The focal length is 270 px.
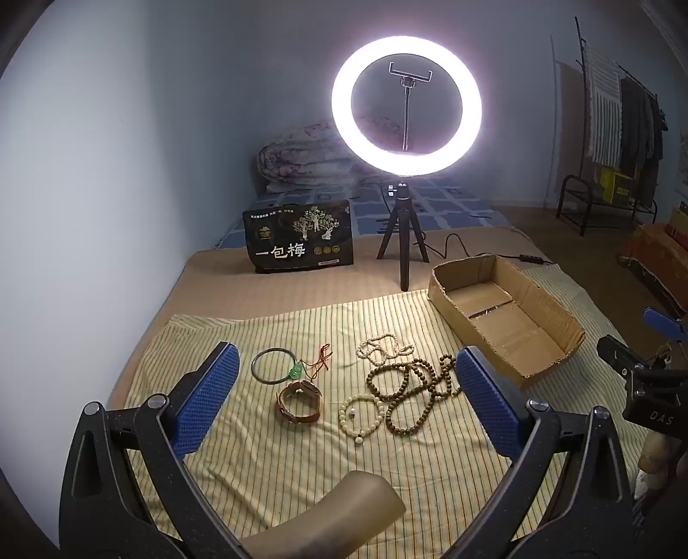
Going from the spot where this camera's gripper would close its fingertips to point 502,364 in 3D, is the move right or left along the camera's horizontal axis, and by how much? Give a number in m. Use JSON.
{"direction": "right", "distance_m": 0.196}

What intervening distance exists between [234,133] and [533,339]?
119.8 centimetres

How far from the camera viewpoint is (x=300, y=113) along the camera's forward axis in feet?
4.211

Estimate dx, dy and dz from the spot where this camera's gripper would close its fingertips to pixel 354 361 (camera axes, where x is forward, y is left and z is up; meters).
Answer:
(0.243, -0.016, -0.098)

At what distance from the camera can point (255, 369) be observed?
37.1 centimetres

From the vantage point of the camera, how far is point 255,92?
44.09 inches

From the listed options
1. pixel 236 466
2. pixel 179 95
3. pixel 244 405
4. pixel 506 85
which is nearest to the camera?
pixel 236 466

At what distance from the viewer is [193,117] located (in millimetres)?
623

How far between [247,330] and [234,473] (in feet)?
0.842

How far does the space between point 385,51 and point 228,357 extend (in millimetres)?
446

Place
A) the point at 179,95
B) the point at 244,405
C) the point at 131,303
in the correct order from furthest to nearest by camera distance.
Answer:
1. the point at 179,95
2. the point at 131,303
3. the point at 244,405

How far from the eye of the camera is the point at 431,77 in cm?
32.8

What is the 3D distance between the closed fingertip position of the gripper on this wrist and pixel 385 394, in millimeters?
236

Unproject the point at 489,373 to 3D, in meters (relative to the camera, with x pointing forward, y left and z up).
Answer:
(0.081, -0.053, -0.037)

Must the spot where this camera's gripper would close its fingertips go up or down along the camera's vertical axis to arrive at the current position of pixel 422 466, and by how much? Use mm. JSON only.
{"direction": "down", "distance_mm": 186}

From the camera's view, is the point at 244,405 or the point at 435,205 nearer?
the point at 244,405

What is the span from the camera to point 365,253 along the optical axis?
0.650 meters

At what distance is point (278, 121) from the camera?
1.314 meters

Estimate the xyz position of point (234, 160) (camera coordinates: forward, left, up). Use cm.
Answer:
(96.5, 45.2, 46.1)

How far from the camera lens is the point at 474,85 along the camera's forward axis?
316 mm

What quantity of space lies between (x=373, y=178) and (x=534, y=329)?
3.422ft

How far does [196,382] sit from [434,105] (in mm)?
1838

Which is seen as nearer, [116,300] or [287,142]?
[116,300]

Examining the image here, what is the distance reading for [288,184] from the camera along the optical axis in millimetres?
1210

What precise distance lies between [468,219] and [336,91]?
2.058 ft

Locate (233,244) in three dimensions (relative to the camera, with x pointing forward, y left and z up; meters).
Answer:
(0.802, 0.357, 0.089)
